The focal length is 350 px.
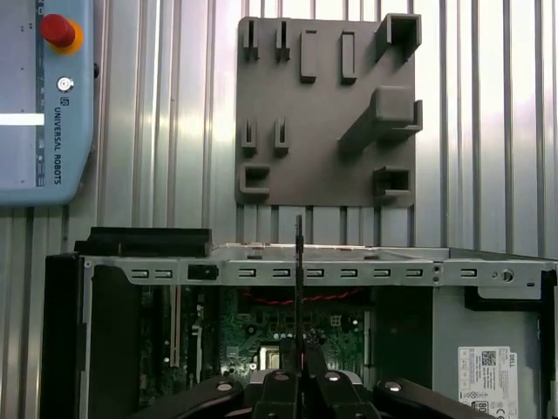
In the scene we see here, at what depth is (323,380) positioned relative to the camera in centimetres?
11.5

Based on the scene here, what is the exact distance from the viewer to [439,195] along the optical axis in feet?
1.322

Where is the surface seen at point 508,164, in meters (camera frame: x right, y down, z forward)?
(0.275, -0.059, 0.407)

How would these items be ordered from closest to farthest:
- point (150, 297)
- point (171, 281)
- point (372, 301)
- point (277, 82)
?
point (171, 281) → point (372, 301) → point (150, 297) → point (277, 82)

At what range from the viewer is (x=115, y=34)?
0.398 metres

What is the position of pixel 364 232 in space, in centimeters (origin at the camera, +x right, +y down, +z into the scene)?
(10.1, 2.1, 39.9)

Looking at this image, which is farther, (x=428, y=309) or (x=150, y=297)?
(x=150, y=297)

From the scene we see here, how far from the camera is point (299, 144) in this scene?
39.4 centimetres

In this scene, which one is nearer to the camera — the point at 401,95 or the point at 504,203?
the point at 401,95

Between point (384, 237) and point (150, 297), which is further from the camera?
point (384, 237)

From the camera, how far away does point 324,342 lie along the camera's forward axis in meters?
0.377

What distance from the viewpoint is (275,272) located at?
22.3 cm

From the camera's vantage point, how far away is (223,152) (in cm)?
39.6

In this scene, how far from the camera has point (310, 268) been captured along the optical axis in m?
0.223

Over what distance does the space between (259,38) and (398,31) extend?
15.8 centimetres

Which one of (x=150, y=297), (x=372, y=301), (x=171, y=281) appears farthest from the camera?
(x=150, y=297)

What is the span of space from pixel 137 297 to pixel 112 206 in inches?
4.24

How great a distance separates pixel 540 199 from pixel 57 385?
19.95 inches

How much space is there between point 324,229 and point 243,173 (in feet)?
0.377

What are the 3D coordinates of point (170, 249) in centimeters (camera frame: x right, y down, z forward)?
(-7.4, 2.4, 24.0)

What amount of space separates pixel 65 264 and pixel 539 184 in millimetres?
490

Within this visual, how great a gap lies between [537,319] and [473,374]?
60mm

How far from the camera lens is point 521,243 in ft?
1.325
